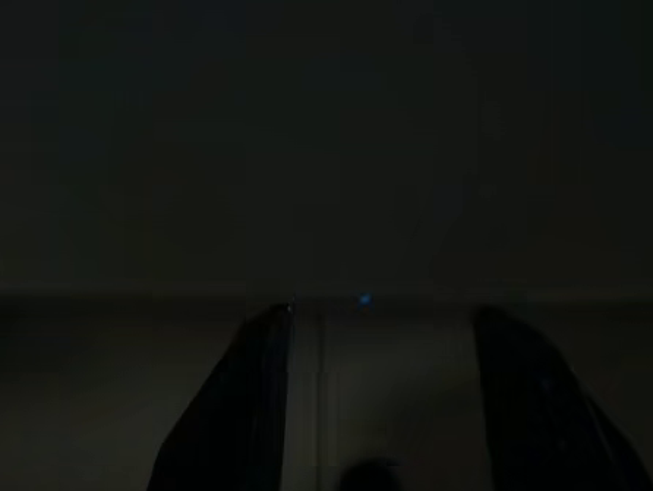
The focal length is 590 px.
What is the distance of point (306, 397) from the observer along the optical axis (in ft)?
2.19

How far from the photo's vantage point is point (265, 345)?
0.302ft

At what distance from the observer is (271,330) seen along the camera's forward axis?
0.317 feet

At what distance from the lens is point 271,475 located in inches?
3.16

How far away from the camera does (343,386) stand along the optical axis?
0.67m

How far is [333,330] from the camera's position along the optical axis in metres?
0.70

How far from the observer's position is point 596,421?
0.07 metres

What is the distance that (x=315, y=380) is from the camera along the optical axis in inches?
26.59
